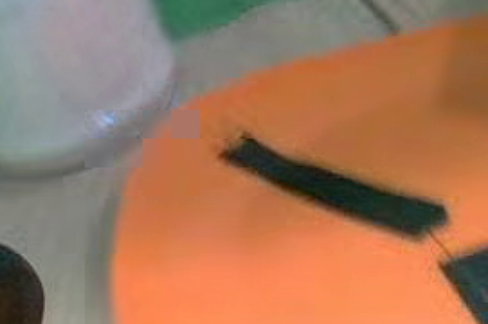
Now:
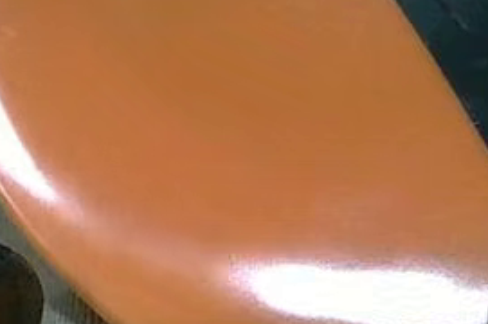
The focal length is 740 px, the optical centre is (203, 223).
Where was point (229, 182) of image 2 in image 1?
out of view
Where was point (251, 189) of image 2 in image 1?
out of view
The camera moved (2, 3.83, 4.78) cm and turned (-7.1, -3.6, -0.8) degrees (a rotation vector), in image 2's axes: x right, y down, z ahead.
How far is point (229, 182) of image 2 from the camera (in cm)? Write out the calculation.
In image 1: out of view, so can't triangulate
Depth ≈ 13.3 cm
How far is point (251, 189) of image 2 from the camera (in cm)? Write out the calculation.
In image 1: out of view, so can't triangulate
Depth ≈ 13.1 cm
